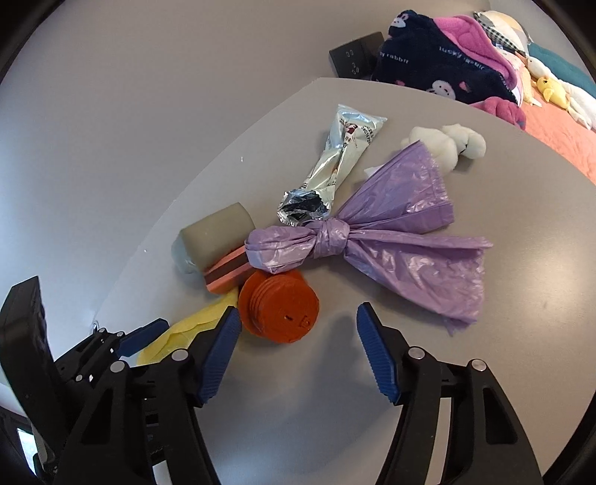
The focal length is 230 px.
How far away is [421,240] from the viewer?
0.396 ft

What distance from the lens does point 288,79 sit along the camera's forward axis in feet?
0.92

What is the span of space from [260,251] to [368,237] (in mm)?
63

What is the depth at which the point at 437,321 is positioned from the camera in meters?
0.11

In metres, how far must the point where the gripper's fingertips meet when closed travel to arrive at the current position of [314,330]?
0.02

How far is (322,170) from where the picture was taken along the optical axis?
169 millimetres

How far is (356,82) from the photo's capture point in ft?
0.84

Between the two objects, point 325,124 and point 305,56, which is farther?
point 305,56

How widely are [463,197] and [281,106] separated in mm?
284

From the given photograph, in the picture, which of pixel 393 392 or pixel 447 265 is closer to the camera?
pixel 393 392

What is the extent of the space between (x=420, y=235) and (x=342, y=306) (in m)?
0.06

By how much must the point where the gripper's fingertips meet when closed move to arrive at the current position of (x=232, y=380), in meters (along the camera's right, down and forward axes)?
(-0.049, 0.055, 0.010)

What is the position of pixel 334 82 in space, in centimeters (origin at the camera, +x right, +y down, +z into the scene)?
(5.4, -25.8, 27.7)

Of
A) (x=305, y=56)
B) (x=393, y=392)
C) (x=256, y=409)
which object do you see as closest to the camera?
(x=393, y=392)

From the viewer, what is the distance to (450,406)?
8.3cm

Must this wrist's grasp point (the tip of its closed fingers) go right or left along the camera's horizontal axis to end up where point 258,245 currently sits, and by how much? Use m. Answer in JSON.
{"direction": "left", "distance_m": 0.024}

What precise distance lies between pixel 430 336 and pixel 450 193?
0.10 metres

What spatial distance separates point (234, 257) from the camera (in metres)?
0.16

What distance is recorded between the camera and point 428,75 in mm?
246

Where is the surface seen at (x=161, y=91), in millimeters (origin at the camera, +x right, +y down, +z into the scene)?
(-168, -194, 187)

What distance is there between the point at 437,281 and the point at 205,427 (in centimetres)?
19.4

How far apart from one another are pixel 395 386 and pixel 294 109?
32.3 cm

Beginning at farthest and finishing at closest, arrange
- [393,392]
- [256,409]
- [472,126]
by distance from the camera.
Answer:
[472,126] → [256,409] → [393,392]

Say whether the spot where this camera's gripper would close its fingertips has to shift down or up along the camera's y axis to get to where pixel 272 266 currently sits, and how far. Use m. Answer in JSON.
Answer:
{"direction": "up", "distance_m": 0.028}

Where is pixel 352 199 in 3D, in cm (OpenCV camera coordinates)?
(3.4, -3.3, 14.3)

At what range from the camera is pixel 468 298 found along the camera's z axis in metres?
0.10

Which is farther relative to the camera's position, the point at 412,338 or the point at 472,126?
the point at 472,126
